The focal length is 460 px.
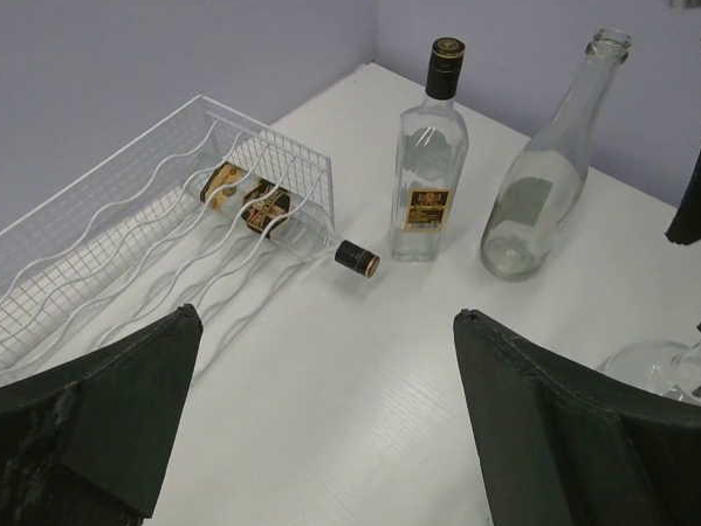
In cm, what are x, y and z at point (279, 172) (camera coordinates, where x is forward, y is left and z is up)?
(60.9, 9.5, 12.1)

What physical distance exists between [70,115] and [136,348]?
524 mm

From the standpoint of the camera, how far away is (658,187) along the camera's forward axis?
2.273 ft

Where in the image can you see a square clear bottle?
(428, 166)

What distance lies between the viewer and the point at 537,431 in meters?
0.088

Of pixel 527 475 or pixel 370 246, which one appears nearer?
pixel 527 475

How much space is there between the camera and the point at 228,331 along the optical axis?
539mm

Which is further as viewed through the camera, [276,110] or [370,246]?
[276,110]

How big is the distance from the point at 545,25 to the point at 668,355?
20.50 inches

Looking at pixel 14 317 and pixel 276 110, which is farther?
pixel 276 110

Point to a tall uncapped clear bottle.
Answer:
(534, 177)

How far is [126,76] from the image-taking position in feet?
1.780

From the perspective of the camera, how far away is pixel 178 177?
639 mm

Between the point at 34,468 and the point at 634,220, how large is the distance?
0.740 m

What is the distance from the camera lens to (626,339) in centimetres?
53.8

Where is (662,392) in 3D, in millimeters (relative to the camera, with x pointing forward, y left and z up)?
(341, -234, -97)

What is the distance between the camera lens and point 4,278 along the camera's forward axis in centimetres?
53.2

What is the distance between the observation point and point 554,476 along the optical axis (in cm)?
8.1

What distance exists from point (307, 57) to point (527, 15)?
1.129 feet
